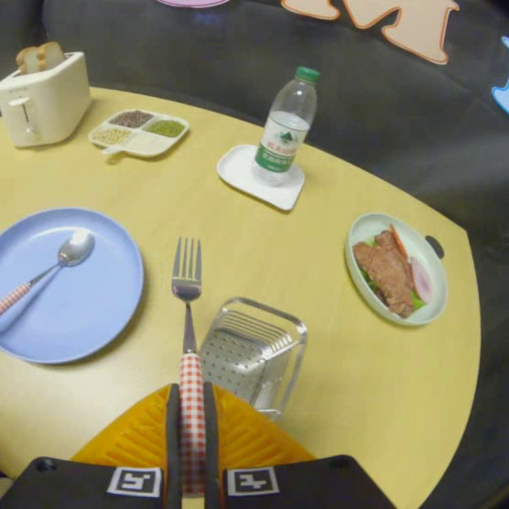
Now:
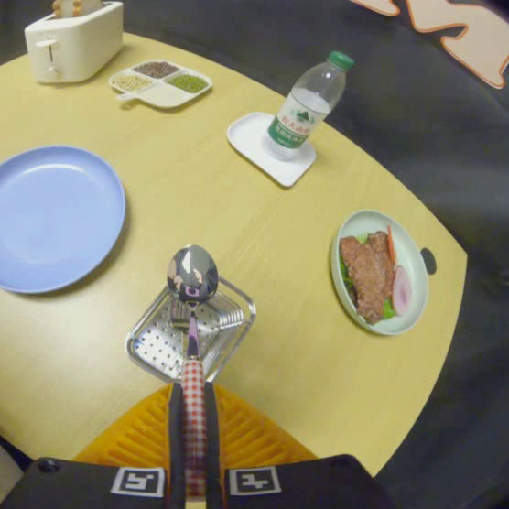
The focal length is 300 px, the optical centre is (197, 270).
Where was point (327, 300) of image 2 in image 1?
[357, 308]
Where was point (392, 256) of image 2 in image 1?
[402, 250]
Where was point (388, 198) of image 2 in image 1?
[382, 199]
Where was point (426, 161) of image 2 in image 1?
[402, 156]
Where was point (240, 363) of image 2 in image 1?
[296, 390]
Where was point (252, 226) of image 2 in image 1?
[267, 255]
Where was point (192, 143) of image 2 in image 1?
[186, 186]
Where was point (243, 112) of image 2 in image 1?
[226, 147]
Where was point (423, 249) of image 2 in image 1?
[427, 237]
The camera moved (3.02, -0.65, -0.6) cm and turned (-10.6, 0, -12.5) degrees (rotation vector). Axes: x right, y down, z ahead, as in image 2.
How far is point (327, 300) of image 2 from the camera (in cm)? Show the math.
Match in image 1: (357, 308)
Lens distortion: too large to triangulate
Depth ≈ 36.3 cm
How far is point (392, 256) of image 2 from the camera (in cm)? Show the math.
Match in image 1: (402, 250)
Lens distortion: too large to triangulate
Depth ≈ 36.8 cm
